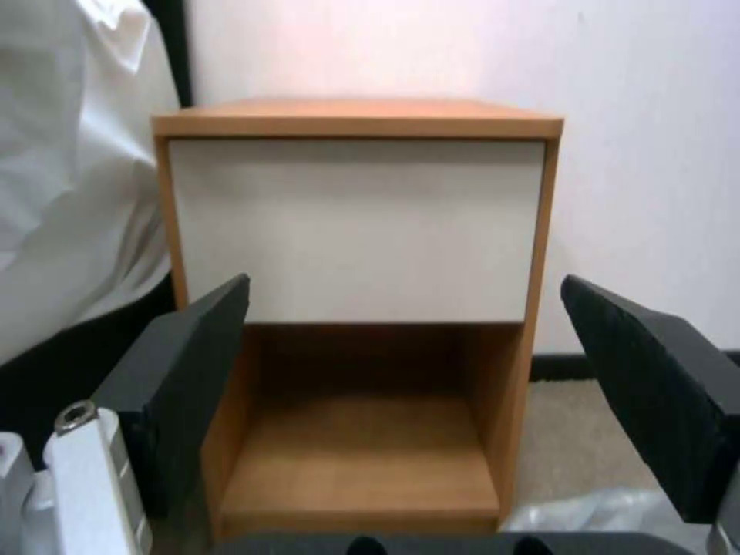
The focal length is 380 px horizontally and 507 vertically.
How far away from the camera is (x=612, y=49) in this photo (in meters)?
0.608

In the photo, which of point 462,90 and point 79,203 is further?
point 462,90

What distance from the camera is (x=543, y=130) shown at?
12.69 inches

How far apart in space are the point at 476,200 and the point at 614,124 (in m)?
0.451

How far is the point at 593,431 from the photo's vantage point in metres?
0.677

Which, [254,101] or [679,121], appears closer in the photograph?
[254,101]

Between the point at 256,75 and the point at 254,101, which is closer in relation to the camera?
the point at 254,101

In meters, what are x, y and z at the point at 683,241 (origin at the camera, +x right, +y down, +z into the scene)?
(0.587, -0.050, 0.700)

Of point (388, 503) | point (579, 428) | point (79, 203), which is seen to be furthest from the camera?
point (579, 428)

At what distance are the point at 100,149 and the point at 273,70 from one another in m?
0.320

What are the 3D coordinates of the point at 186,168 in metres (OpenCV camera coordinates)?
(-0.166, -0.073, 0.338)

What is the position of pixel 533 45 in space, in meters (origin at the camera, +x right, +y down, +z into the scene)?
(0.263, -0.280, 0.605)

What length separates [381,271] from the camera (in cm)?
37.1

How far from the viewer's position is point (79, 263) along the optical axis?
317 millimetres

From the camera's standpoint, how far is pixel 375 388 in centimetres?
64.2

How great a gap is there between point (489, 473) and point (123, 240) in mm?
488

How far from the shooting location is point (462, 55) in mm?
607

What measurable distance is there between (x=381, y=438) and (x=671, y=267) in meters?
0.612

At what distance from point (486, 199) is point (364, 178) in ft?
0.377

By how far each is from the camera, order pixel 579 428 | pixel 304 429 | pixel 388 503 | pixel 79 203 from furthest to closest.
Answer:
pixel 579 428 > pixel 304 429 > pixel 388 503 > pixel 79 203

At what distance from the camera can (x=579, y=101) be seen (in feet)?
2.062

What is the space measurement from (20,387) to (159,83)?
0.340 metres

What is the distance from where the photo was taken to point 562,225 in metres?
0.688
